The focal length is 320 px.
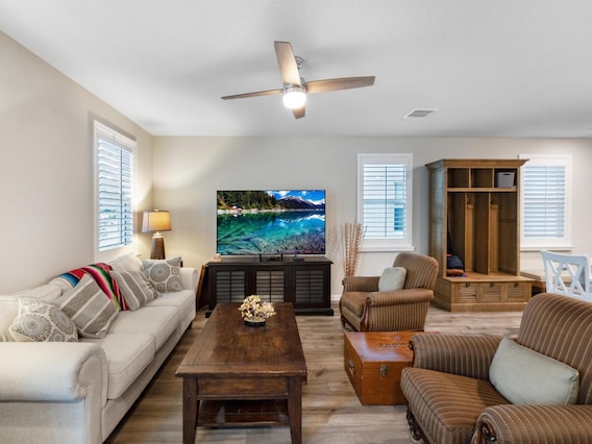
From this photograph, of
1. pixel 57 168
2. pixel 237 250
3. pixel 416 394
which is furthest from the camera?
pixel 237 250

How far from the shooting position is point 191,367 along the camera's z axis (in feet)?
5.98

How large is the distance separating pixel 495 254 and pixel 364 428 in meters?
4.06

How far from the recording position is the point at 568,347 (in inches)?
61.3

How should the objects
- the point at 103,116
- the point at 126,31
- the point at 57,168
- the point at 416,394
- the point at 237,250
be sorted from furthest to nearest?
the point at 237,250 > the point at 103,116 > the point at 57,168 > the point at 126,31 > the point at 416,394

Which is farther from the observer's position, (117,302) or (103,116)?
(103,116)

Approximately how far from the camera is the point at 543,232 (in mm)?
5092

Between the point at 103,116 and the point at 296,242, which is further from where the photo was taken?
the point at 296,242

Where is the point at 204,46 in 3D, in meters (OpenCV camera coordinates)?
(-0.66, -1.27, 2.32)

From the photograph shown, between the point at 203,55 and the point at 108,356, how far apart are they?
7.18ft

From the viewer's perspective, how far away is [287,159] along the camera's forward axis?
4929 mm

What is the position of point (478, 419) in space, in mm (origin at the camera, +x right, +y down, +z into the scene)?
(750, 811, 1326)

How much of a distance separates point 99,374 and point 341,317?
2734 mm

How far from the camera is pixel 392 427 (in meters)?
2.06

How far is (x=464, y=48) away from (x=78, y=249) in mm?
3691

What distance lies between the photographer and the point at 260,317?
258cm

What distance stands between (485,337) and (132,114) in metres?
4.15

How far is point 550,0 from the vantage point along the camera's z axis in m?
1.85

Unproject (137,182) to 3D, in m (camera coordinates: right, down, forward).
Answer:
(-2.12, -0.52, 4.29)

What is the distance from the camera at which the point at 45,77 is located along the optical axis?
2.59m

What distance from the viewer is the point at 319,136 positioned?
192 inches

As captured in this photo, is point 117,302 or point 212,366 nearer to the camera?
point 212,366

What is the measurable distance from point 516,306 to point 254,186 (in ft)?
13.4
